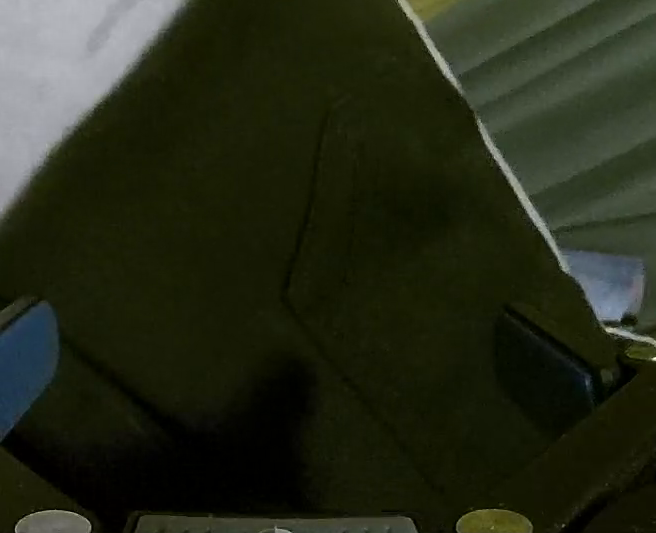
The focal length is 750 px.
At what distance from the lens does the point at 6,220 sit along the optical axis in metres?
0.183

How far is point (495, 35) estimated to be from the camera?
3.748ft

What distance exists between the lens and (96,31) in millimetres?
229

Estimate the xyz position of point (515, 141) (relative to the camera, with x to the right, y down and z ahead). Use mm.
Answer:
(337, -216, 1315)

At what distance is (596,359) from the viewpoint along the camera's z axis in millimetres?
113

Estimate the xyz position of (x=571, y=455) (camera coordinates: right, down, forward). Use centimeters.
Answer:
(2.8, 2.2, 8.3)

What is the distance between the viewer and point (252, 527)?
0.223ft

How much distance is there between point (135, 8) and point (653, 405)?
0.221m

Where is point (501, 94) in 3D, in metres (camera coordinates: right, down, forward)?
(0.298, -0.284, 1.241)

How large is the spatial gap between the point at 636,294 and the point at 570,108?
47.8 centimetres

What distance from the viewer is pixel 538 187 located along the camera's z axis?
1.389 meters

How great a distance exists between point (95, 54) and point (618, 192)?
1311 millimetres

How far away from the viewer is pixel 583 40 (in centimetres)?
112.9

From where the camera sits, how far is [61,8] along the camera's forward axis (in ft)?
0.719

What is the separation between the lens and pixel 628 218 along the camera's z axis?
1.440 metres

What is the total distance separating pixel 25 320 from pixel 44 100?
103 mm
